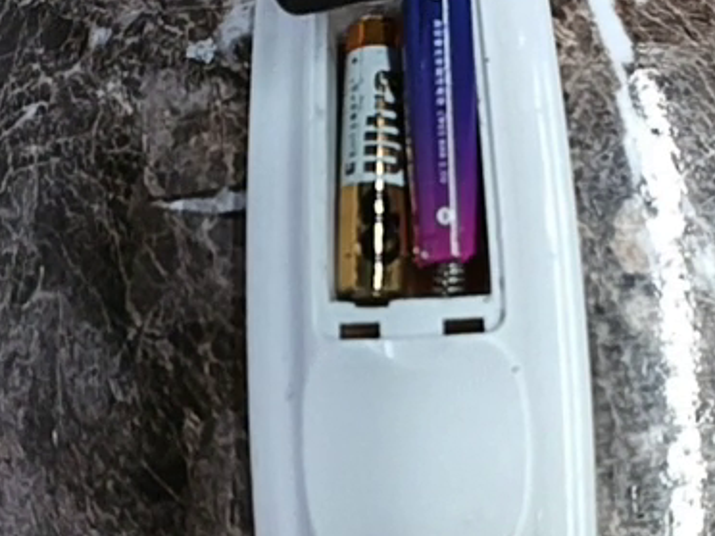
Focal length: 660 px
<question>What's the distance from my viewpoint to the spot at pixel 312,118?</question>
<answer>93 mm</answer>
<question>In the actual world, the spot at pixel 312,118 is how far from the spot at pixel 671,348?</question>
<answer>68 mm</answer>
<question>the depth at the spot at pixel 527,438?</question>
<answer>81 mm</answer>
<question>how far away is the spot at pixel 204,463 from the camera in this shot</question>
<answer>106 mm</answer>
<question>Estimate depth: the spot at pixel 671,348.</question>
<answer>99 mm</answer>
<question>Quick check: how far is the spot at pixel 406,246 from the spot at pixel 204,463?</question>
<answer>51 mm</answer>
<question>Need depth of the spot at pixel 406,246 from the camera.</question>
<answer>90 mm</answer>
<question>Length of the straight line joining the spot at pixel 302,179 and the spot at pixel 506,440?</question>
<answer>45 mm</answer>
